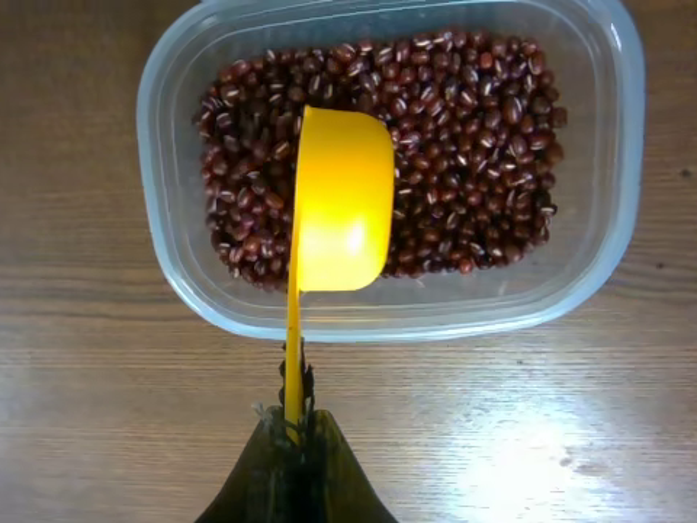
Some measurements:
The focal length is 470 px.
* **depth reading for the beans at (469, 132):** 7.3 inches
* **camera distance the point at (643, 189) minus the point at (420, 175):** 1.4 inches
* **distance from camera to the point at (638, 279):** 9.4 inches
